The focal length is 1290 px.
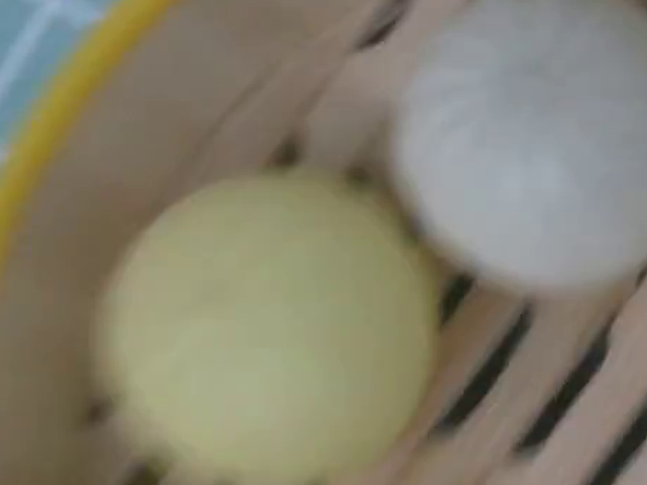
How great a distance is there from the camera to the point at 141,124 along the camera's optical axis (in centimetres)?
25.7

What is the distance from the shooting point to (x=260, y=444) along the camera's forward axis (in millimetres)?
223

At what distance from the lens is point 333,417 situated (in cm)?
22.2

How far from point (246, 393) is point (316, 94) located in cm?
6.9

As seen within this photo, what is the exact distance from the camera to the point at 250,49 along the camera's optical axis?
0.262 metres

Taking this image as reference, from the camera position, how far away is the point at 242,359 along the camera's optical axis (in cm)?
22.2

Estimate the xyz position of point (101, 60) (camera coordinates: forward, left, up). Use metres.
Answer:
(0.248, 0.040, 0.034)

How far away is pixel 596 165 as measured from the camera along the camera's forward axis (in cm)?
21.3

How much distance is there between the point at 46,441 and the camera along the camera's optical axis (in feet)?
0.843

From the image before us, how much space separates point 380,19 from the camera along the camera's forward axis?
0.263 meters

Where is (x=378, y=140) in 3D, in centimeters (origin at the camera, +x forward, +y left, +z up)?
(25.3, -1.1, 2.0)

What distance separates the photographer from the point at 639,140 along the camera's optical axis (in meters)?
0.214

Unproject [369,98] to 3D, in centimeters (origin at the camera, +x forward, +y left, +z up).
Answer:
(25.6, -0.9, 2.8)

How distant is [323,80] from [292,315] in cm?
6.0
